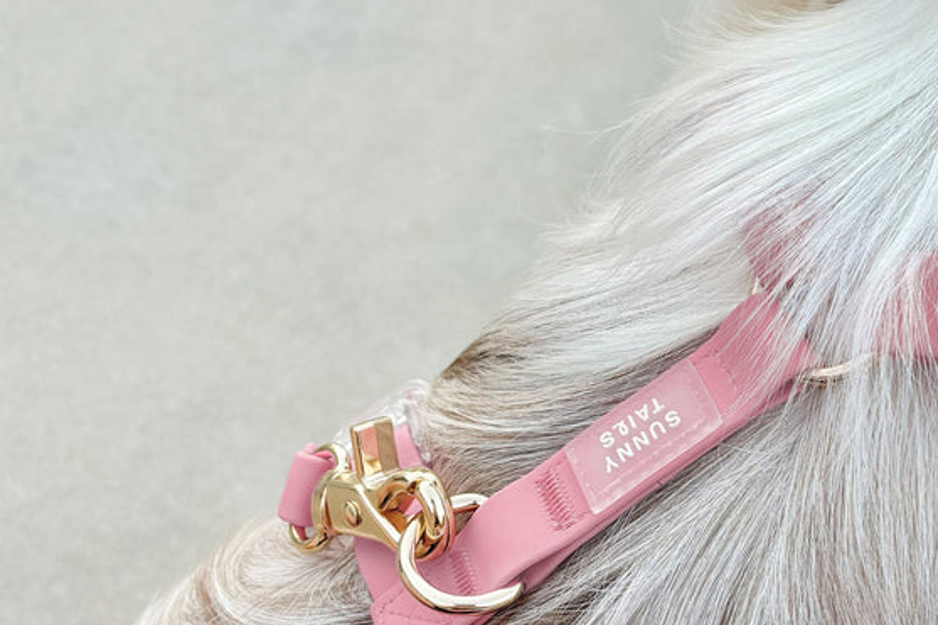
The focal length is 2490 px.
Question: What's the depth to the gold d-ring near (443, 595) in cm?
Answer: 62.3 centimeters

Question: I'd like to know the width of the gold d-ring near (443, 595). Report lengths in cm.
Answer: 3.0 centimeters

